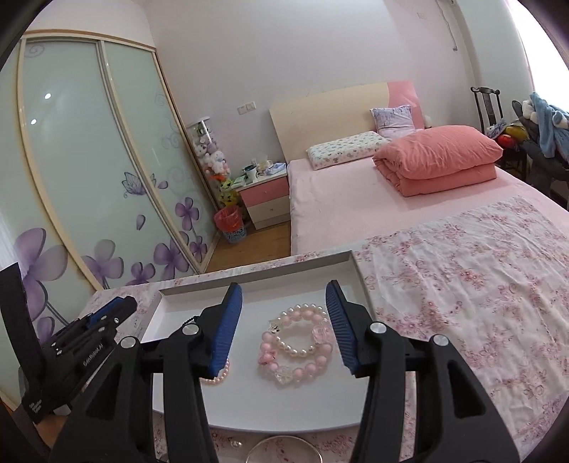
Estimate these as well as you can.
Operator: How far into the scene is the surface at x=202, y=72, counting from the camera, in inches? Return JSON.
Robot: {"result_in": 63.9}
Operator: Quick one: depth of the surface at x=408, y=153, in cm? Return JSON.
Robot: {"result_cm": 87.1}
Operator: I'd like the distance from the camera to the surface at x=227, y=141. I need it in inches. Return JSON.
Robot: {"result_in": 78.5}
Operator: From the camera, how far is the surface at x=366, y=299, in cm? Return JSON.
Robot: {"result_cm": 21.8}
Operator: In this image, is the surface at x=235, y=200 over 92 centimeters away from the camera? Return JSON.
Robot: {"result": true}
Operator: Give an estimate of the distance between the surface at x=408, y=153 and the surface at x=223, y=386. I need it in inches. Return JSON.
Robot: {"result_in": 42.8}
